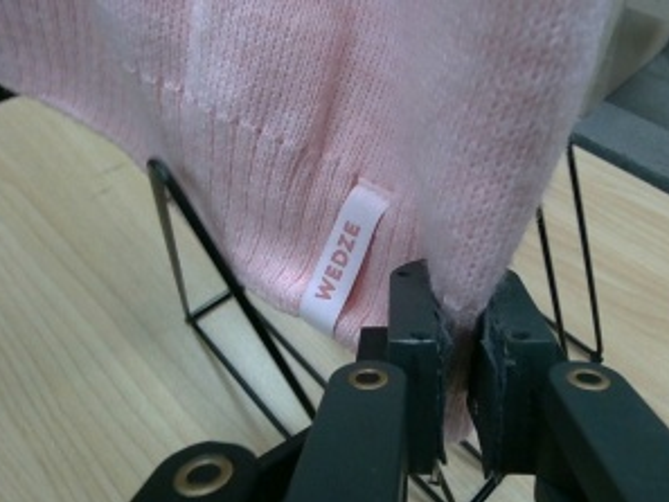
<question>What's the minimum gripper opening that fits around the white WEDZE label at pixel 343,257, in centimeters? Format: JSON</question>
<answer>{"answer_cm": 1.1}</answer>
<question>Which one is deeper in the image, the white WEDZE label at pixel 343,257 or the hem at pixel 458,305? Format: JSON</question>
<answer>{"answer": "white WEDZE label"}</answer>
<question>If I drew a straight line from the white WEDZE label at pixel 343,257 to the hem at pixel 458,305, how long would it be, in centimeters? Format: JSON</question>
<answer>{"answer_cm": 5.3}</answer>
